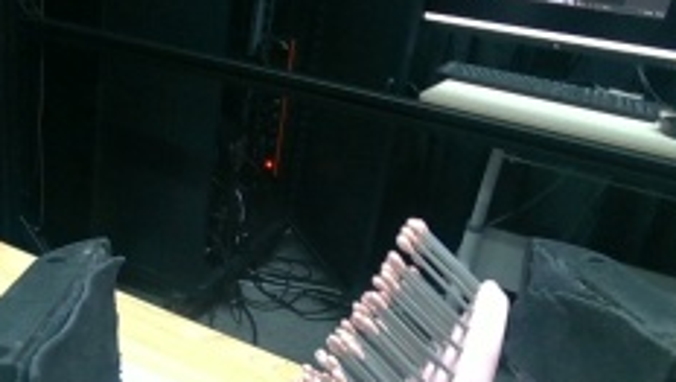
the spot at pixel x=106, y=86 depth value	1.32 meters
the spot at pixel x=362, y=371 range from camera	0.10 meters
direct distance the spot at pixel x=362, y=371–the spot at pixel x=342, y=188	1.73 meters
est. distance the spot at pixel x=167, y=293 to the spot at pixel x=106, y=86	0.56 meters
